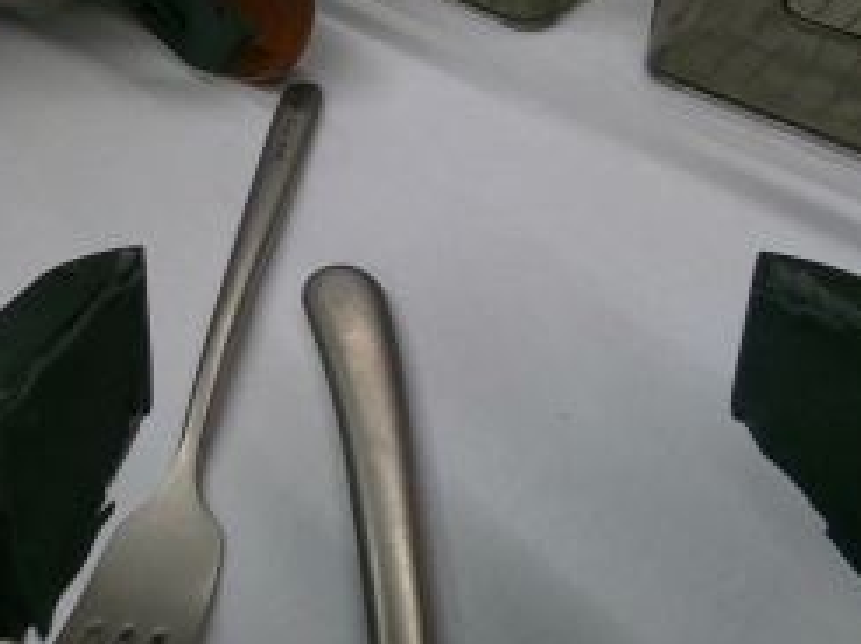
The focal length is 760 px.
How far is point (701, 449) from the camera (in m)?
0.141
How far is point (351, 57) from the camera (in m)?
0.245
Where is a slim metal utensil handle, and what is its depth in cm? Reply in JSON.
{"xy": [348, 316], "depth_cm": 17.0}
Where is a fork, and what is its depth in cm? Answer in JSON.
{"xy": [148, 593], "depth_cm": 13.5}
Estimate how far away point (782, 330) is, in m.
0.086
